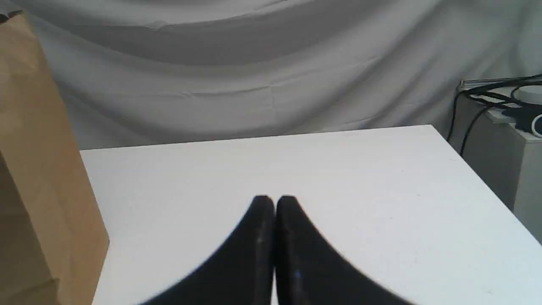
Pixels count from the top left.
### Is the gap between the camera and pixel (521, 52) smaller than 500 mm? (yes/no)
no

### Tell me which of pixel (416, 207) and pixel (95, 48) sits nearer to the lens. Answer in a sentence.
Pretty sure it's pixel (416, 207).

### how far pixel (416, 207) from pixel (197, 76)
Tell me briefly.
639 mm

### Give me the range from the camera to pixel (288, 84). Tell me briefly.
Depth: 1033 mm.

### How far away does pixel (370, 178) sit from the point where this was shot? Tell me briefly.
About 565 mm.

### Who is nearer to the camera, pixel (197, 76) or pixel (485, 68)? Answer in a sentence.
Pixel (197, 76) is the nearer one.

